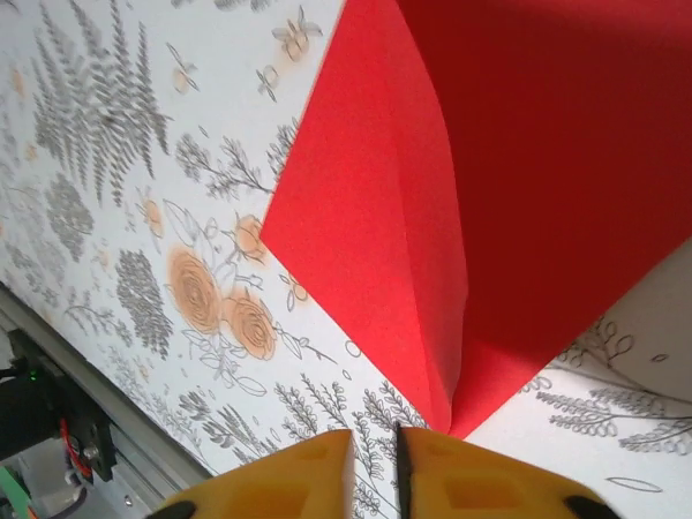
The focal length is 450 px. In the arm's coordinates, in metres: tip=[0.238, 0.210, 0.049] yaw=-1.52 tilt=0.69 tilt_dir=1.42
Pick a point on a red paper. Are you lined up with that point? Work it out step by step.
Red paper: pixel (591, 112)
Spot straight below the gripper: (465, 373)
Error right in the picture ≈ 0.023 m
Error up in the picture ≈ 0.066 m
Picture right, in the arm's axes = (cos(yaw), sin(yaw)) = (cos(-1.52), sin(-1.52)) = (0.051, -0.999)
Picture up, in the arm's axes = (-sin(yaw), cos(yaw)) = (0.999, 0.051)
Move = error right * picture right + error up * picture up = 0.023 * (0.051, -0.999) + 0.066 * (0.999, 0.051) = (0.067, -0.020) m
New position = tip + move = (0.238, 0.210) + (0.067, -0.020) = (0.305, 0.190) m
Distance to move = sqrt(0.067^2 + (-0.020)^2) = 0.070 m
Lined up (within 0.02 m)? 0.070 >= 0.02, so no
